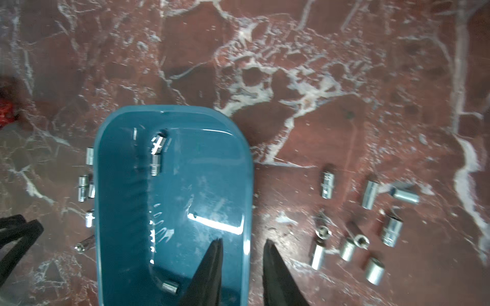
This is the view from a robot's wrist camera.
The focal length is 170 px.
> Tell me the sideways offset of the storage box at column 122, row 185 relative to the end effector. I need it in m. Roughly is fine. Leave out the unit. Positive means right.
-0.14
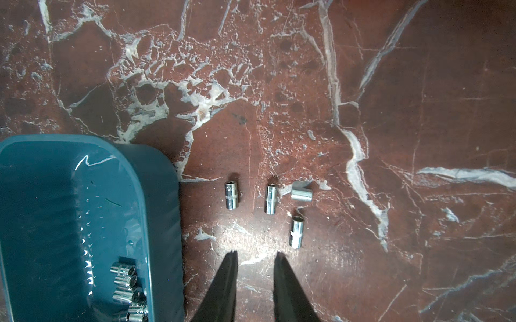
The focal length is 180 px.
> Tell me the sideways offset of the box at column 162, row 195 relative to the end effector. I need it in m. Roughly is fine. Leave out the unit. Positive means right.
-0.08
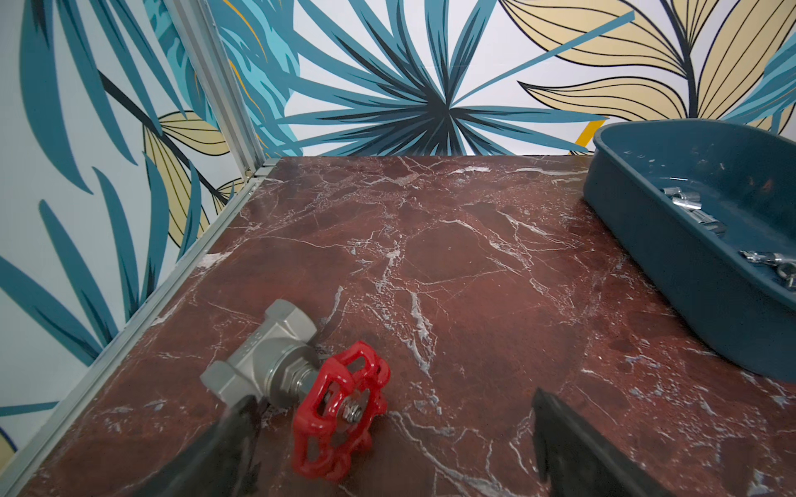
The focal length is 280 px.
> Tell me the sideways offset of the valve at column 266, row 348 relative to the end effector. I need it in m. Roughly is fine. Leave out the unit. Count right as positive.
-0.08
